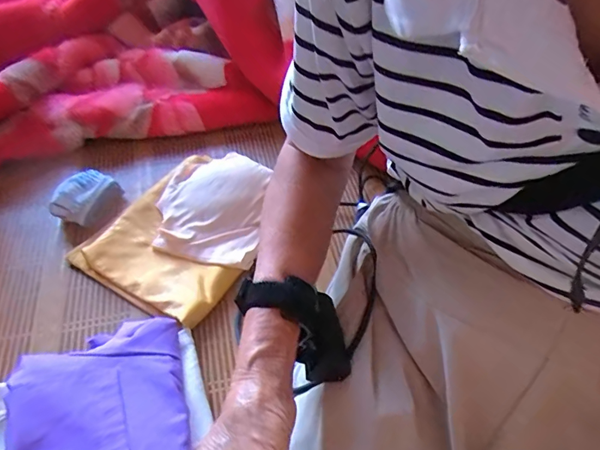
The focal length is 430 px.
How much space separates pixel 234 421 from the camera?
261 mm

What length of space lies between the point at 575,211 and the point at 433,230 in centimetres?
11.4

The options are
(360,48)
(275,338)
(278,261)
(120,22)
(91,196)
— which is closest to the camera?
(360,48)

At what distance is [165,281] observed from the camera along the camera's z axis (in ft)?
1.665

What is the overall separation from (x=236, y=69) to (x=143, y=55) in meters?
0.161

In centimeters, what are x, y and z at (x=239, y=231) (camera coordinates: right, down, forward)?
(-7.5, 0.8, 53.7)

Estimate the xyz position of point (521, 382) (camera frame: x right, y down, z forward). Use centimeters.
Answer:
(15.4, 10.9, 30.0)

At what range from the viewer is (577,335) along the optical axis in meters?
0.284

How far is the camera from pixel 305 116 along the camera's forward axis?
311mm

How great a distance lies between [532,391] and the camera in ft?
0.979

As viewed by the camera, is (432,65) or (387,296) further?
(387,296)

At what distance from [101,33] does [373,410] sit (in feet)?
2.328

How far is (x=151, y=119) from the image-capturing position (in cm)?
66.6

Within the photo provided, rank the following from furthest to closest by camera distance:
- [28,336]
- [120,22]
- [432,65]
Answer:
[120,22] → [28,336] → [432,65]

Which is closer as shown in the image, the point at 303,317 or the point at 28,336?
the point at 303,317

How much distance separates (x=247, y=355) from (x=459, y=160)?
0.181 m

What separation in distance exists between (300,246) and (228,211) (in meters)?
0.217

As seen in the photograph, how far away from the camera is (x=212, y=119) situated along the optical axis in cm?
67.9

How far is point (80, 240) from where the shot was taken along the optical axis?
56.9cm

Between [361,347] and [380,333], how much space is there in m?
0.021

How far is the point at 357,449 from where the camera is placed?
320mm

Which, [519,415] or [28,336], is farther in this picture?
[28,336]

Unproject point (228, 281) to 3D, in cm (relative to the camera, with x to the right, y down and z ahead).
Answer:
(-8.4, 6.6, 50.8)
